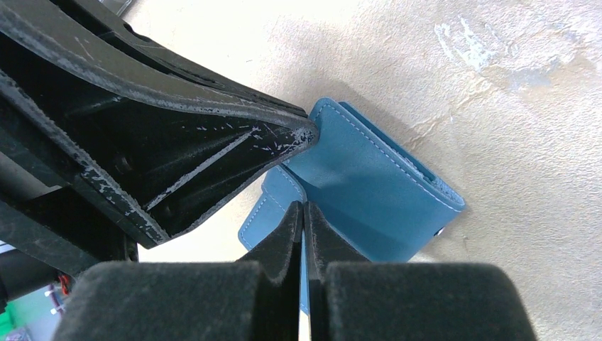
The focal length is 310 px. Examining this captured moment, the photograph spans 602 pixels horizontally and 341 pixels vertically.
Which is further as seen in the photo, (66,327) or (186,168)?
(186,168)

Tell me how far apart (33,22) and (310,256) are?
0.081 m

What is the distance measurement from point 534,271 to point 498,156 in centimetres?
5.0

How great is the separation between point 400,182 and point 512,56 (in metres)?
0.062

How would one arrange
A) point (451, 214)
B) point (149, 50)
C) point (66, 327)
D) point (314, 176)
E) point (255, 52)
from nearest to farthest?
point (66, 327) → point (149, 50) → point (451, 214) → point (314, 176) → point (255, 52)

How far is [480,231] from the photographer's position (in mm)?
132

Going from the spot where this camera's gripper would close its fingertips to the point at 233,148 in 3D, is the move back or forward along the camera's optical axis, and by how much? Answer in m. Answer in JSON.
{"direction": "back", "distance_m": 0.026}

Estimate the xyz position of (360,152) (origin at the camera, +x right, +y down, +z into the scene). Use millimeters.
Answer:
(24, -10, 137)

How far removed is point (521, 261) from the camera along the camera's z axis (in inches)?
4.96

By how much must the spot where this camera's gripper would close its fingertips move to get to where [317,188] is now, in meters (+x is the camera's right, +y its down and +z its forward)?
(0.007, -0.009, 0.001)

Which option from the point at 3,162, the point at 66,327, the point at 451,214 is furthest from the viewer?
the point at 451,214

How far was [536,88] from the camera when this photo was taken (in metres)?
0.110

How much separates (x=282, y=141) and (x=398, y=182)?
0.173ft

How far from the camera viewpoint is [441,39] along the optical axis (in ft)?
0.401

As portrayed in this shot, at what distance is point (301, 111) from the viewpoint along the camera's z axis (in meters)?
0.141

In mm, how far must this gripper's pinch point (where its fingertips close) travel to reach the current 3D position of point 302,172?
17

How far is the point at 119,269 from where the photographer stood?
0.034m

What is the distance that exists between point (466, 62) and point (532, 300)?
102 millimetres

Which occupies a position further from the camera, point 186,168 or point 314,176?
point 314,176

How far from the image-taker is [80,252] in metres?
0.093

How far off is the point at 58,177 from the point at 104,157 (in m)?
0.016

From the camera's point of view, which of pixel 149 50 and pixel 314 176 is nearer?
pixel 149 50

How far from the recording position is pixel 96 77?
7.3 centimetres

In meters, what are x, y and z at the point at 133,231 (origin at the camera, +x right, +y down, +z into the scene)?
(-0.063, 0.020, 0.111)

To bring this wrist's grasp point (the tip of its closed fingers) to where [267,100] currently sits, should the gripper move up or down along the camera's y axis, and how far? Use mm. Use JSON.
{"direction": "up", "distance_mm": 46}

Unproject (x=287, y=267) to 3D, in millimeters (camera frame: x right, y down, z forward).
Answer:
(-5, 22, 74)

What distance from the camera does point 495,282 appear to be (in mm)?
33
